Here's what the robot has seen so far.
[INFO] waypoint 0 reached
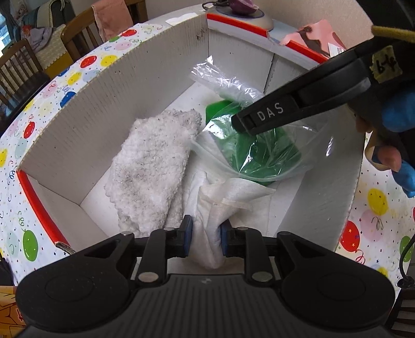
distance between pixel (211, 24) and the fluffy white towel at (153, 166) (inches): 7.8
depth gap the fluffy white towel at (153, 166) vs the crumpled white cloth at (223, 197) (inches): 1.8
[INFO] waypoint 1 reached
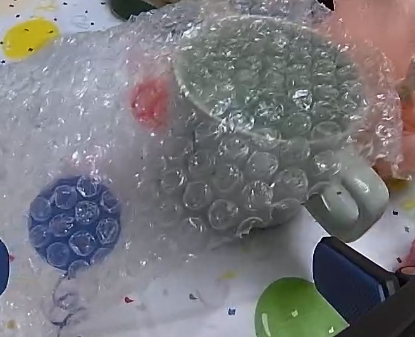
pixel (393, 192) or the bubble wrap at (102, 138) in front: bubble wrap at (102, 138)
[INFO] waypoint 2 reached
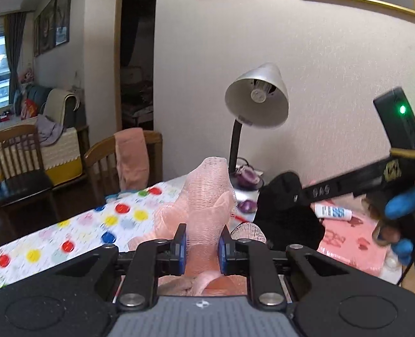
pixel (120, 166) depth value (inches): 44.4
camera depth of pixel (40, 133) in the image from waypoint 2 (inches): 59.0
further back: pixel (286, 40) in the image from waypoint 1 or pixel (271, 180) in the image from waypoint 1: pixel (286, 40) in the image from waypoint 1
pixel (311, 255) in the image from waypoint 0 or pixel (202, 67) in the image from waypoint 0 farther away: pixel (202, 67) in the image from waypoint 0
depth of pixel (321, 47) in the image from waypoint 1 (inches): 8.5
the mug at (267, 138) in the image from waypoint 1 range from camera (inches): 6.8
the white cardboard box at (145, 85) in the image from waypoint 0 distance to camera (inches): 7.8
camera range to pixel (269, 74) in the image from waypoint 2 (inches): 18.1
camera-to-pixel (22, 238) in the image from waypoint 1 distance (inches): 8.5
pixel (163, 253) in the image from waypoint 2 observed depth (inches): 3.8
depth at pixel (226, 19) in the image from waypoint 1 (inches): 8.6
